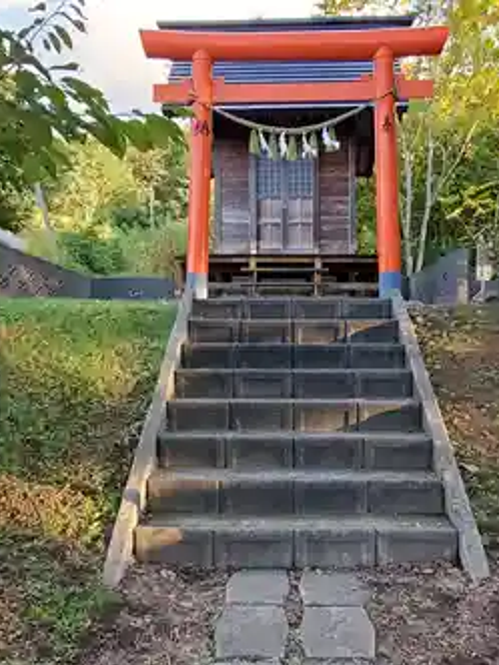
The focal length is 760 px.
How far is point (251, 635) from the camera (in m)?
3.383
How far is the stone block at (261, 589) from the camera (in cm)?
388.7
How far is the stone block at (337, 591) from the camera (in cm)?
385.2
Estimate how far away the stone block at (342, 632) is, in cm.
336.5
